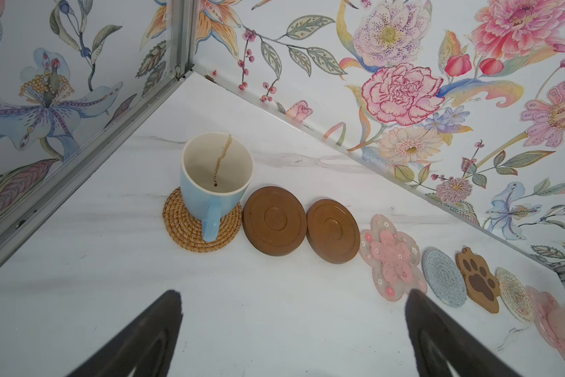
How far forward must the end effector still travel before its fingertips draw level with the pink flower-shaped coaster at <388, 250>? Use a full sentence.
Along where the gripper points, the separation between its tips and the pink flower-shaped coaster at <388, 250> is 28.0 centimeters.

From the wrist camera view, is the pink flower-shaped coaster at <388, 250> on the gripper's left side? (Y/N)
N.

In the approach direction, what's the distance between the fingertips and the blue cup? Use a full sentence.
To be level with the blue cup, the gripper must still advance 23.9 centimeters.

how far sideways is the blue cup from the tool tip
Use a full sentence.
The left-right offset of the blue cup with respect to the end effector is 10.3 centimeters to the left.

